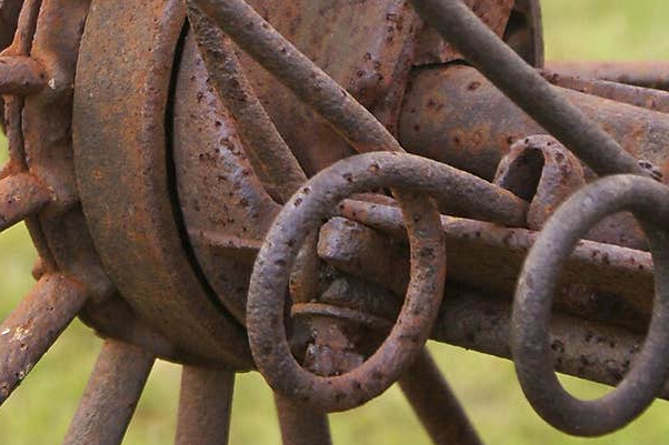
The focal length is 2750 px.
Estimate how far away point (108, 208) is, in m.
0.738
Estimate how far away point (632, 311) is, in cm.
69.9
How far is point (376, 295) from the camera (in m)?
0.715
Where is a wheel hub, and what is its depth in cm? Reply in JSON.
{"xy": [167, 94], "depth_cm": 72.3}
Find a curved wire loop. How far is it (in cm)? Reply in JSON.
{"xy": [420, 282], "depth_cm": 67.1}
